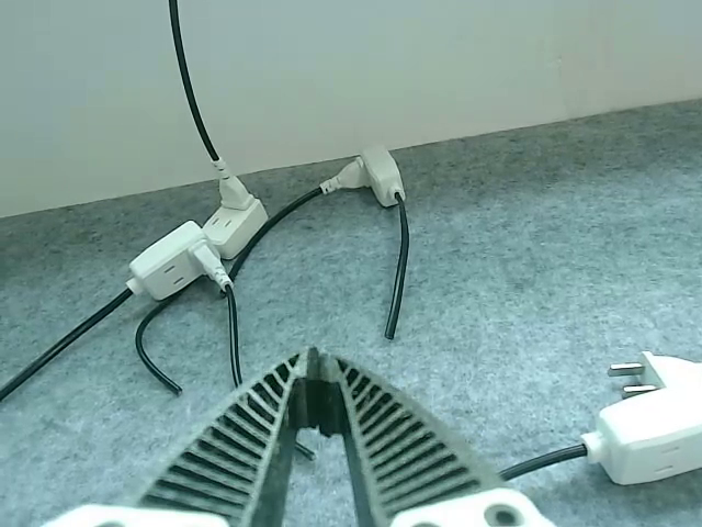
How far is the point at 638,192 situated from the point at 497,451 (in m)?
0.225

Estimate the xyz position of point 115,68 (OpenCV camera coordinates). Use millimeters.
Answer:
(-193, -152, 385)

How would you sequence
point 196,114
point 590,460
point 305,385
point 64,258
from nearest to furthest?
point 305,385
point 590,460
point 196,114
point 64,258

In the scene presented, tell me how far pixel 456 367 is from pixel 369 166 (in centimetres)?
18.1

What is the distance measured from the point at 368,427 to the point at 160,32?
37.5cm

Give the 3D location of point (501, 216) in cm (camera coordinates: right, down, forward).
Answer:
(9.5, -3.3, 34.1)

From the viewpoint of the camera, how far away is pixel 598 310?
26.3 cm

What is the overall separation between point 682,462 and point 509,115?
0.322m

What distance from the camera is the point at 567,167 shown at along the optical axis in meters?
0.378

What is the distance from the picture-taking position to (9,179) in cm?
43.3

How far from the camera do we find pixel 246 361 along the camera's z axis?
0.889 ft

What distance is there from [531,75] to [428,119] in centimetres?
9.1

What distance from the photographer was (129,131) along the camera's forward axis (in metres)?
0.416

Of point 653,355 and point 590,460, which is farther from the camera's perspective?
point 653,355

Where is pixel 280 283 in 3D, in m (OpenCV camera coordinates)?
(-0.054, 0.013, 0.319)

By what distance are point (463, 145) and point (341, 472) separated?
306 millimetres

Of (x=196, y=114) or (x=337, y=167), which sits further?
(x=337, y=167)

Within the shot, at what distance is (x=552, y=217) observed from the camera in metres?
0.331

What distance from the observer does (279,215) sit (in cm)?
37.6

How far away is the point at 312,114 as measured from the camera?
0.420m

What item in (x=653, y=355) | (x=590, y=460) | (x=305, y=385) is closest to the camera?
(x=305, y=385)

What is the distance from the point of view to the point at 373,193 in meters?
0.389

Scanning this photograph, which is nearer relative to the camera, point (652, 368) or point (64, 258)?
point (652, 368)
